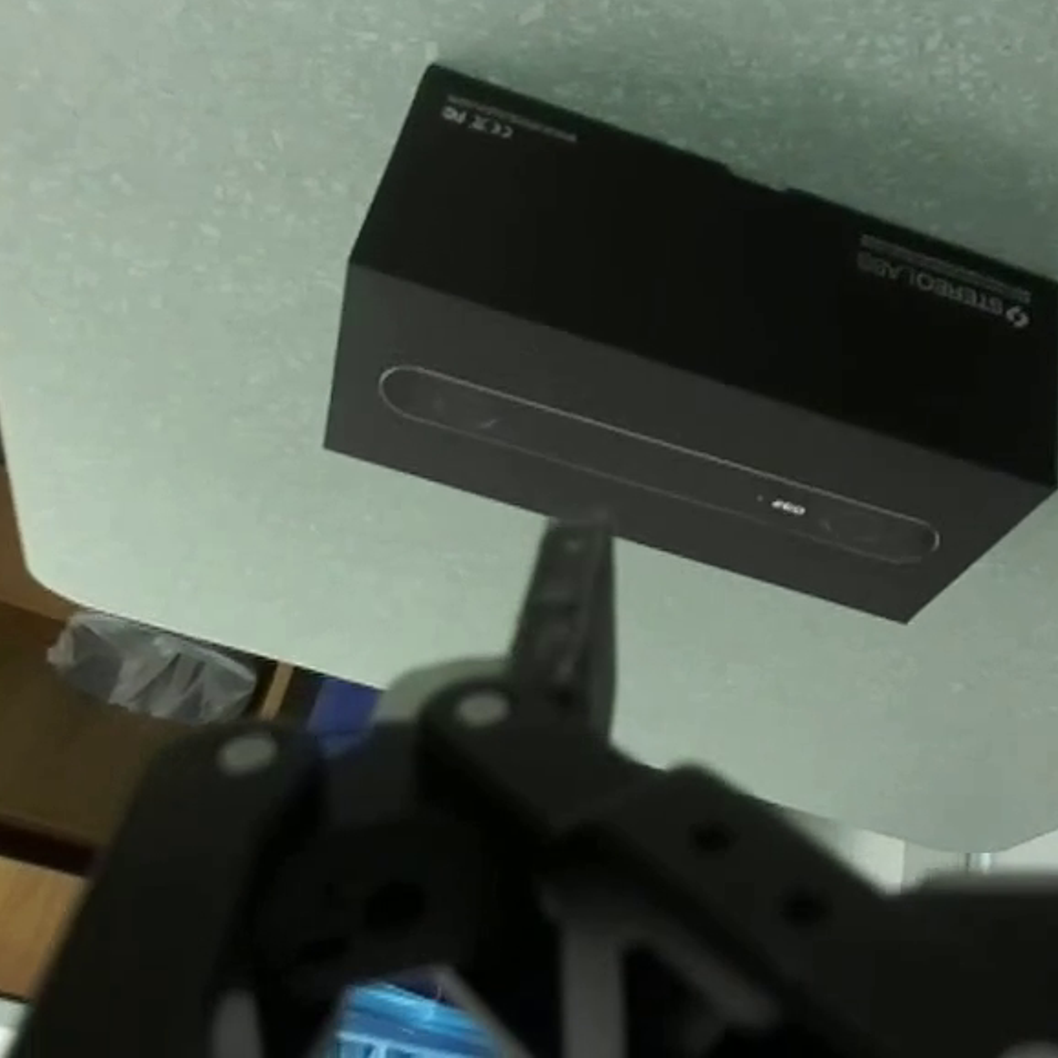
> With the gripper opened to 20 cm, will the black box near [667, 350] fit between the fingers? Write 1 for yes and 0 for no.
1
> how big is the black box near [667, 350] lengthwise
Roughly is fine.
20 cm
> Looking at this photo, what's the depth of the black box near [667, 350]? Roughly is fine.
36 cm
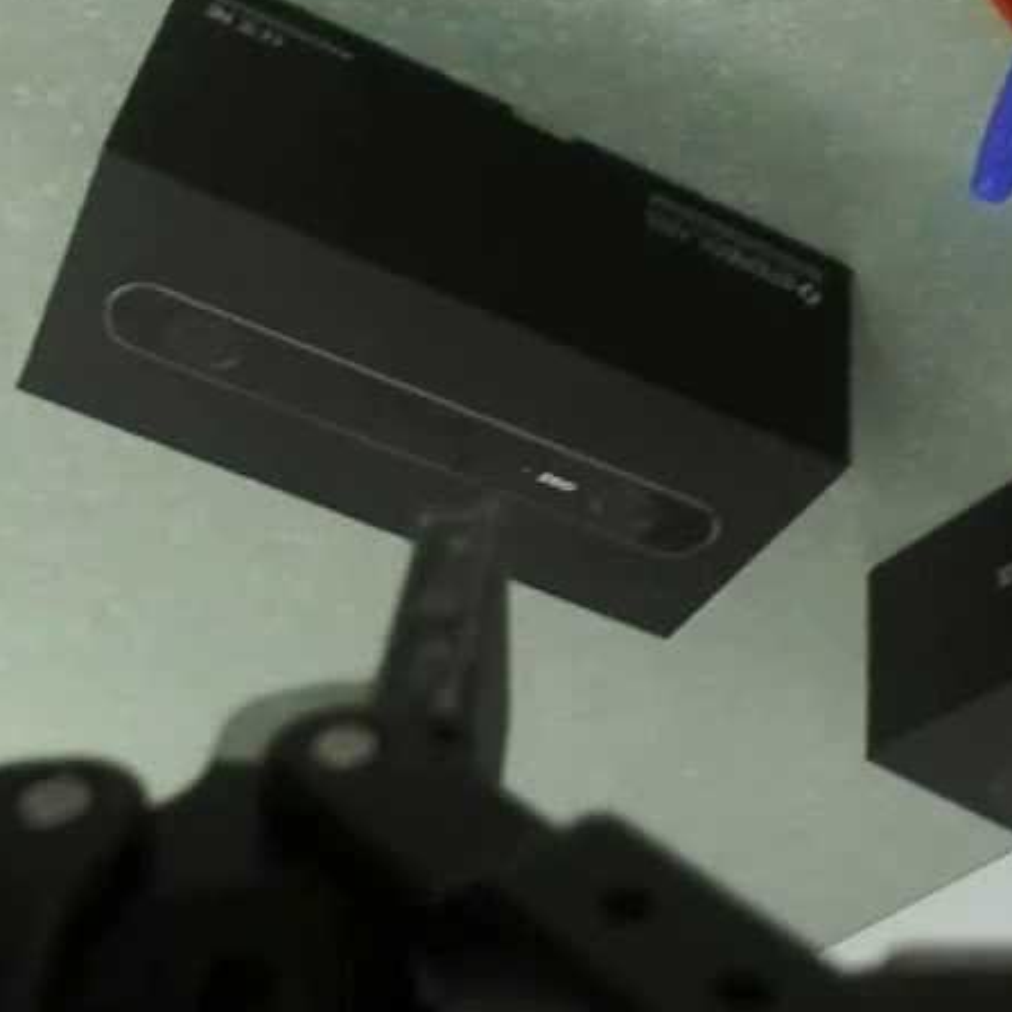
> Looking at this photo, what's the depth of the black box near [412, 310]? Roughly is fine.
41 cm
